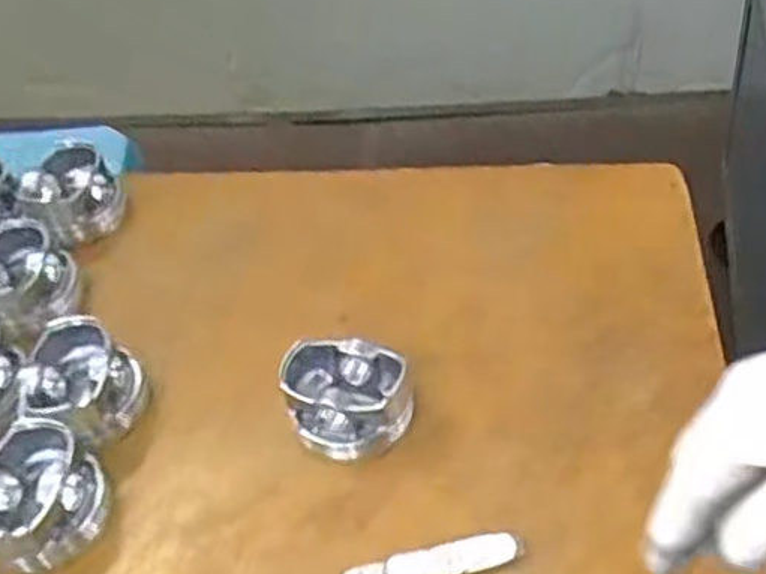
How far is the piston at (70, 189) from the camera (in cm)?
75.1
